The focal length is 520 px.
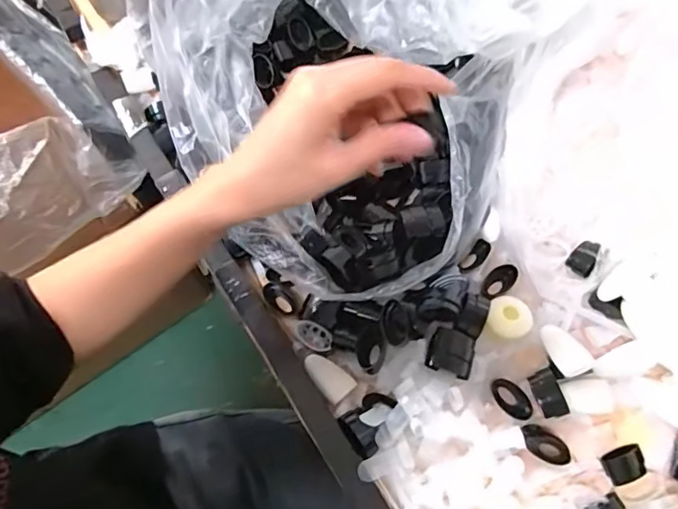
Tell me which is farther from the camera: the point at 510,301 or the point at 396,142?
the point at 510,301

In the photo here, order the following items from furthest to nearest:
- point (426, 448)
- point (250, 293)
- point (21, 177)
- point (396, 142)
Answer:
point (21, 177) > point (250, 293) > point (426, 448) > point (396, 142)

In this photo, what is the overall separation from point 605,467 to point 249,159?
31.7 centimetres

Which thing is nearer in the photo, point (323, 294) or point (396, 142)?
point (396, 142)

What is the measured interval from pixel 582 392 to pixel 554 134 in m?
0.21

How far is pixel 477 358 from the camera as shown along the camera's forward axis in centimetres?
38.9

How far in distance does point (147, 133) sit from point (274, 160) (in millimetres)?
226

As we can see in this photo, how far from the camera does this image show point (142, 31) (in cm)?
47.8

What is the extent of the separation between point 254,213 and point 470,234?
164 mm

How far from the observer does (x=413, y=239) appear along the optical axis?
40.4 cm

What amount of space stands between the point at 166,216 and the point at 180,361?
0.79 meters

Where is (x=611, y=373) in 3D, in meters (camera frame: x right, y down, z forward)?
(0.199, 0.087, 0.383)

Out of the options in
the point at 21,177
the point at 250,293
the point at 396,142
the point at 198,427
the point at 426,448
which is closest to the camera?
the point at 396,142

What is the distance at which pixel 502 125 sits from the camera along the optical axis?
0.41m

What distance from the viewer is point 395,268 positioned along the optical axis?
396mm

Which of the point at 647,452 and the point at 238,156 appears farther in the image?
the point at 647,452

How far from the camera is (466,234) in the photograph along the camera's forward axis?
15.10 inches

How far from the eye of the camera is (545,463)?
0.37 meters

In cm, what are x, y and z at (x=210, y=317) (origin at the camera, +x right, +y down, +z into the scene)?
(-26.6, 12.9, 107.7)

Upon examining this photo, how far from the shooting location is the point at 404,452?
36.6 centimetres

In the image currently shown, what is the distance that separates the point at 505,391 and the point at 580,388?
5.5 cm

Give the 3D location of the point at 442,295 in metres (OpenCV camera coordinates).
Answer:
(0.079, 0.031, 0.397)

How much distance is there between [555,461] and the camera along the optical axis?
0.36m
